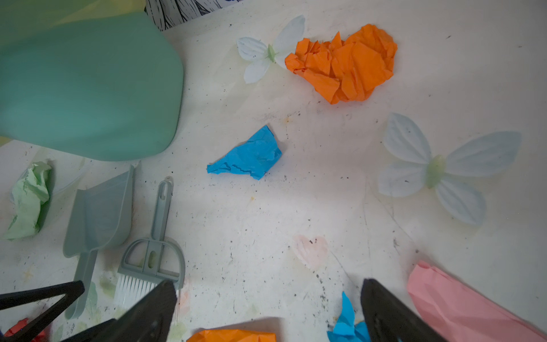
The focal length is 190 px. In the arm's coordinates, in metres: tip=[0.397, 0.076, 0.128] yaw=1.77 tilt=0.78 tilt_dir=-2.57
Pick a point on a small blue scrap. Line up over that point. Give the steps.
Small blue scrap: at (346, 323)
Where the gripper would land: (304, 259)
Gap right in the picture ≈ 0.037 m
Gap up in the picture ≈ -0.044 m
Picture right, in the arm's axes = (cos(yaw), sin(yaw)) = (cos(1.77), sin(1.77)) = (-0.198, 0.980)
Picture up, in the arm's axes = (-sin(yaw), cos(yaw)) = (-0.980, -0.198)
Move = gap right × picture right + gap up × picture up = 0.037 × (-0.198, 0.980) + (-0.044) × (-0.980, -0.198) = (0.036, 0.045) m
Goal = tip + move = (0.397, 0.076) + (0.036, 0.045) = (0.433, 0.121) m
Length of the move = √(0.036² + 0.045²) = 0.058 m
Lined up to begin with (within 0.02 m)? 0.058 ≥ 0.02, so no
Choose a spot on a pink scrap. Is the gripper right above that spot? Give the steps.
Pink scrap: at (461, 302)
Where the gripper would land: (304, 259)
Gap right in the picture ≈ 0.127 m
Gap up in the picture ≈ -0.027 m
Picture right, in the arm's axes = (cos(yaw), sin(yaw)) = (cos(1.77), sin(1.77)) = (-0.198, 0.980)
Picture up, in the arm's axes = (-sin(yaw), cos(yaw)) = (-0.980, -0.198)
Move = gap right × picture right + gap up × picture up = 0.127 × (-0.198, 0.980) + (-0.027) × (-0.980, -0.198) = (0.001, 0.130) m
Goal = tip + move = (0.397, 0.076) + (0.001, 0.130) = (0.398, 0.206) m
Length of the move = √(0.001² + 0.130²) = 0.130 m
Lined up (within 0.02 m)? 0.130 ≥ 0.02, so no
